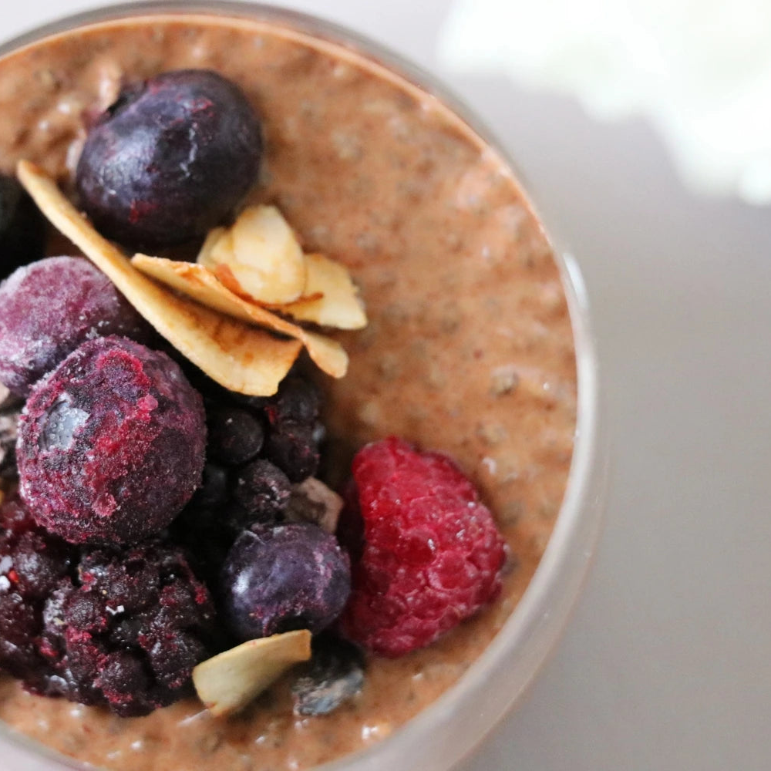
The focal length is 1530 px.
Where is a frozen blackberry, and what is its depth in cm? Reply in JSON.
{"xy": [92, 616], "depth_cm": 13.7}
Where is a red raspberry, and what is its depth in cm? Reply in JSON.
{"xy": [415, 548], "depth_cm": 14.5}
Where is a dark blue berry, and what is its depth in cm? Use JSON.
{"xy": [170, 158], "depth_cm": 14.6}
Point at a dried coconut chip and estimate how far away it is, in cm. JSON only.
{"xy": [170, 311], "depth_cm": 14.5}
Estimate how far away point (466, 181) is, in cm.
15.6
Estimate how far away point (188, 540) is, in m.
0.147
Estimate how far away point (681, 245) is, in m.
0.187
